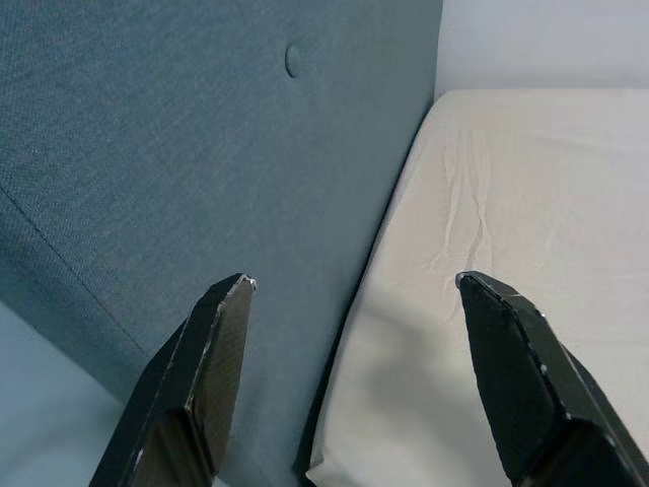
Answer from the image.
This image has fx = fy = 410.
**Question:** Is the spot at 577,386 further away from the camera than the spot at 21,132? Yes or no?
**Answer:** No

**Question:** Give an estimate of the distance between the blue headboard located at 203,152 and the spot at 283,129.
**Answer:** 9 centimeters

